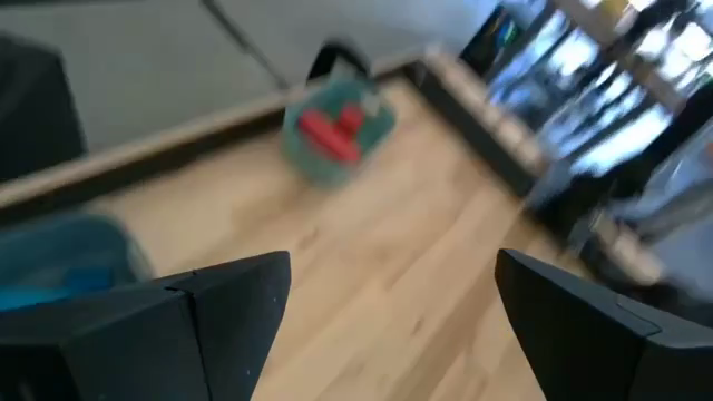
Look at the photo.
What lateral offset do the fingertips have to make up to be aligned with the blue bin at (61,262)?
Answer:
left: 255 mm
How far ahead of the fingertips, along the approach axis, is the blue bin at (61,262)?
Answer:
roughly 161 mm
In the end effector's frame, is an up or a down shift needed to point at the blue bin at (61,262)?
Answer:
down
